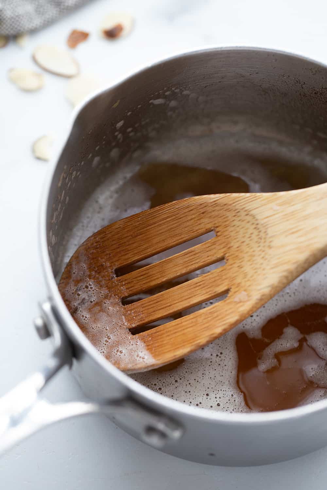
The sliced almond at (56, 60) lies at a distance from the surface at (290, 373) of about 16.1 cm.
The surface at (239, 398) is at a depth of 28.1 cm.
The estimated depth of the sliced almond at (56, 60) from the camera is 31.8 cm.
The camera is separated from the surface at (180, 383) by 28.3 cm.
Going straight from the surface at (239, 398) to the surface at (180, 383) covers 2.3 cm.
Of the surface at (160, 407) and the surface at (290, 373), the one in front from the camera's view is the surface at (160, 407).
